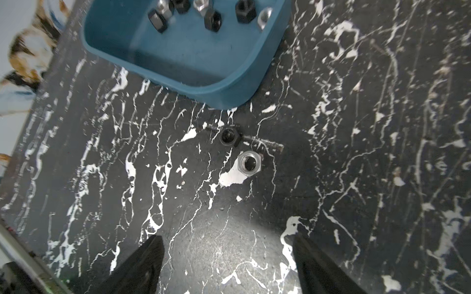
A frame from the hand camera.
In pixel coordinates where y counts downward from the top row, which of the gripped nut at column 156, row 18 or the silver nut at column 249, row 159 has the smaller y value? The gripped nut
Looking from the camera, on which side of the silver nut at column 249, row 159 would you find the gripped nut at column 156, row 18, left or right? Left
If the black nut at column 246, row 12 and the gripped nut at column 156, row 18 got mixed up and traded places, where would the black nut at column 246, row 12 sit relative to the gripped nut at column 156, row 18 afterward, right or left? Left
